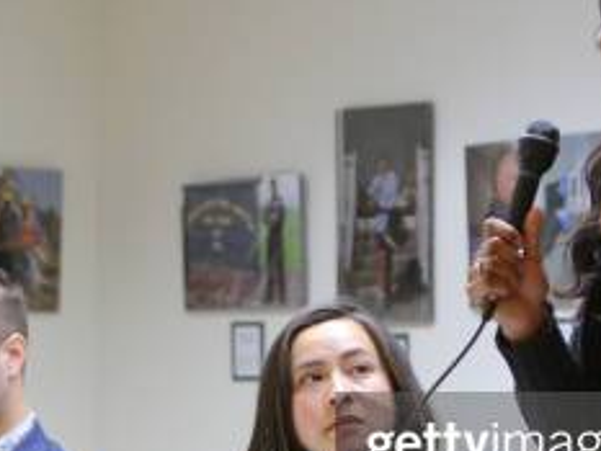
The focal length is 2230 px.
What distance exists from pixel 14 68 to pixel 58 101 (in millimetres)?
149

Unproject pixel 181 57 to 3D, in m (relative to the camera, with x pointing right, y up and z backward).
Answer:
(-0.31, 0.43, -5.78)

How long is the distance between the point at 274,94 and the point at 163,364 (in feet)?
2.55

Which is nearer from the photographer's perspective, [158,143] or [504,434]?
[504,434]

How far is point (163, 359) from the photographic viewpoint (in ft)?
18.9

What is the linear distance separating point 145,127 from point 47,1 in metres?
0.44

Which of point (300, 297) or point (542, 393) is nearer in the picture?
point (542, 393)

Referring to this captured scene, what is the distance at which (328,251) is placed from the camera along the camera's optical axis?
5347 mm

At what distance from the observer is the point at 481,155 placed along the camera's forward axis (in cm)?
502

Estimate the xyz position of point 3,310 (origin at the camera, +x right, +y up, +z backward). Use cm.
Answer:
(-53, -15, -400)

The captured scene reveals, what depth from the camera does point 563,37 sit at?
4881 millimetres

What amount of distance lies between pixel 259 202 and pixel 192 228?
0.25 m

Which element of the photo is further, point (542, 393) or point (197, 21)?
point (197, 21)

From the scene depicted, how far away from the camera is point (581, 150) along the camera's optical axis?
4747mm

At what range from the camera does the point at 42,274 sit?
5.84 meters

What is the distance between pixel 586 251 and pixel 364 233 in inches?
114

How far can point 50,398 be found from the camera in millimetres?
5852

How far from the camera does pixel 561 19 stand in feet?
16.1

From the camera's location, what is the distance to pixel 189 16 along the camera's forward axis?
577cm

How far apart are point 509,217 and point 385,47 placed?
2.96 m

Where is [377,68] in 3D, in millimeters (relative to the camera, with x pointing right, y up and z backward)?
(182, 371, -5292)
